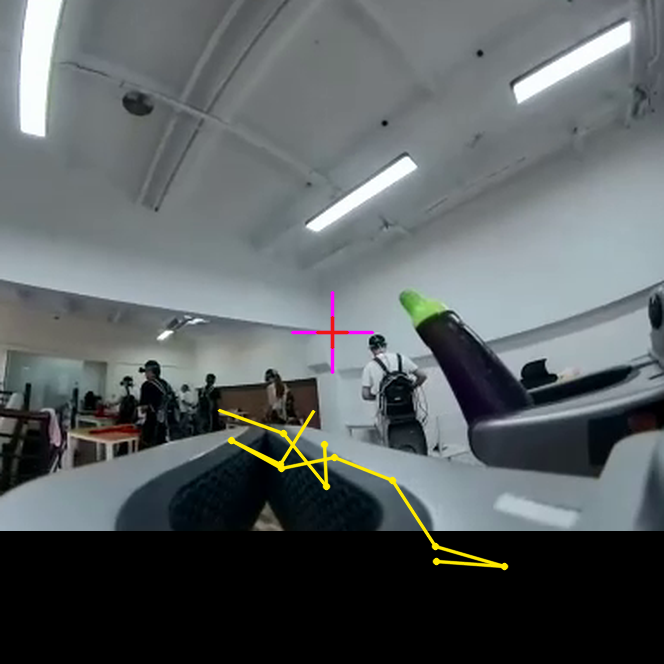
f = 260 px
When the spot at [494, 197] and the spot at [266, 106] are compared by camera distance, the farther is the spot at [494, 197].
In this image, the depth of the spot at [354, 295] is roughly 4.13 m.
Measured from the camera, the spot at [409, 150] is 2.90 m away.
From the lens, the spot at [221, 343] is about 5.31 m away.
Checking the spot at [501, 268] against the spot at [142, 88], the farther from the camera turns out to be the spot at [501, 268].
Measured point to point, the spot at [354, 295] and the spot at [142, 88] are 3.64 m apart.
